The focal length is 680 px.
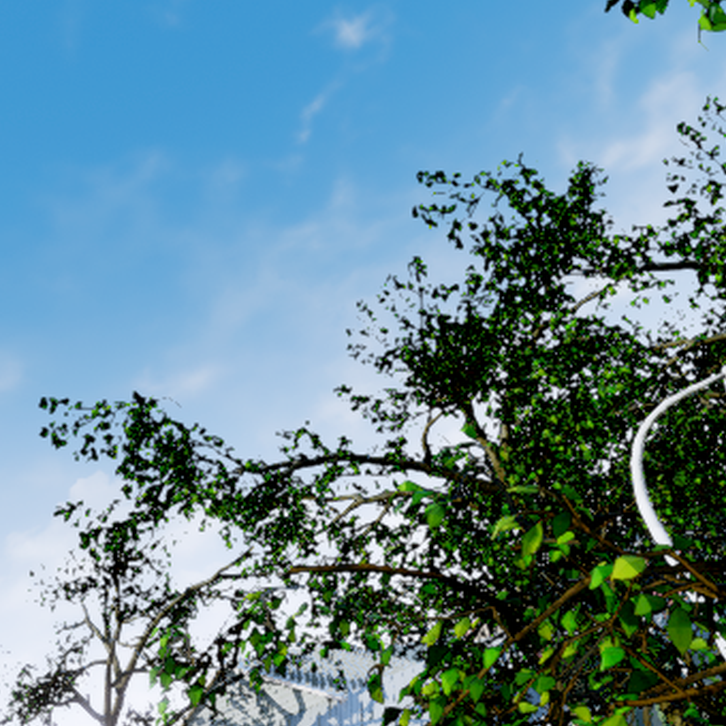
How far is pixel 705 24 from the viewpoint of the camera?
3328 millimetres

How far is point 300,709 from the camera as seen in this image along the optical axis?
106ft

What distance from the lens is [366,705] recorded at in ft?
102

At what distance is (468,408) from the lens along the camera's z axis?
1950 cm

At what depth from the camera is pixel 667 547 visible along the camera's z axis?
2.81 meters

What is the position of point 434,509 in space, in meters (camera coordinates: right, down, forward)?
(0.34, 0.74, 3.88)

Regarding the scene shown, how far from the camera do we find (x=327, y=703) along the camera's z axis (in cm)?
3193

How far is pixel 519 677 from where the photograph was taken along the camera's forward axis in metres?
3.23

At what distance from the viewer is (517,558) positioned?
386 centimetres

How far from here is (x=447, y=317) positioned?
16.7 meters
